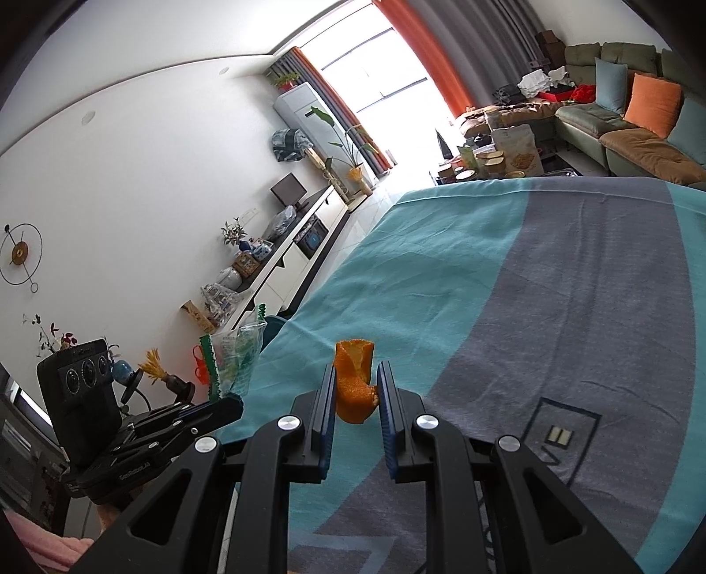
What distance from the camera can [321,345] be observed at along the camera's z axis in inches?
9.90

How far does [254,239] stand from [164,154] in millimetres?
1168

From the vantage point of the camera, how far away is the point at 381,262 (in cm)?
29.2

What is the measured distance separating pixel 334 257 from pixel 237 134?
1.727m

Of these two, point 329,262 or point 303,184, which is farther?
point 303,184

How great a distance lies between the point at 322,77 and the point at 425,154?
174.7 centimetres

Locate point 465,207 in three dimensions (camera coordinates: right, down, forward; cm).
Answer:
(12.4, -11.1, 27.4)

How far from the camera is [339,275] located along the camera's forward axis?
1.067ft

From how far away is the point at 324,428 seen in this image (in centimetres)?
7.8

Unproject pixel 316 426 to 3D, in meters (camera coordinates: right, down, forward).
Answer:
(-0.012, 0.037, 0.078)

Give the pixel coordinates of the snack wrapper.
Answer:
(234, 357)

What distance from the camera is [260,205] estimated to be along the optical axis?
2.363m

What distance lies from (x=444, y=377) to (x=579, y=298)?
10.7 centimetres

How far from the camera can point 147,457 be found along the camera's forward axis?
8.9cm

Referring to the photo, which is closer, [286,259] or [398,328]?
[398,328]

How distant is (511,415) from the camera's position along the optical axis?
11.8cm

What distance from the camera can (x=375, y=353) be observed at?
20.9 cm

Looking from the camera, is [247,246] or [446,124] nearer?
[247,246]
